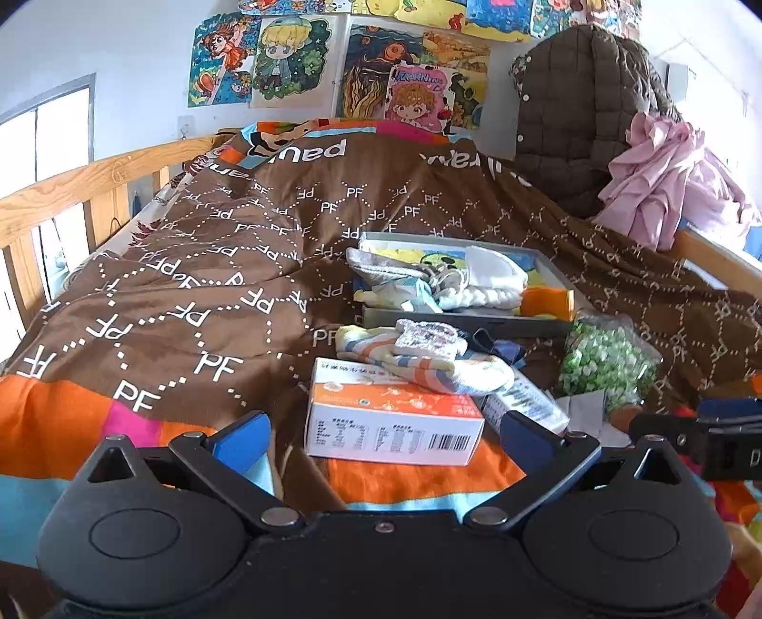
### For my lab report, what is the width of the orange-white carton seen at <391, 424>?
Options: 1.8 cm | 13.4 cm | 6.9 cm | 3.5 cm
6.9 cm

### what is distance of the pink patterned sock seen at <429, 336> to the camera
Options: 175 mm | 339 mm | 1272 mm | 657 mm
339 mm

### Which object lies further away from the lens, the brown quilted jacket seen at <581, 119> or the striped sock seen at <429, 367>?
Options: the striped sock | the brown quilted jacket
the brown quilted jacket

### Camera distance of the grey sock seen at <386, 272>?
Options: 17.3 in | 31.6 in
17.3 in

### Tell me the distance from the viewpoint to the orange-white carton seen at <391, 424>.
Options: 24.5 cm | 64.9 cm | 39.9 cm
24.5 cm

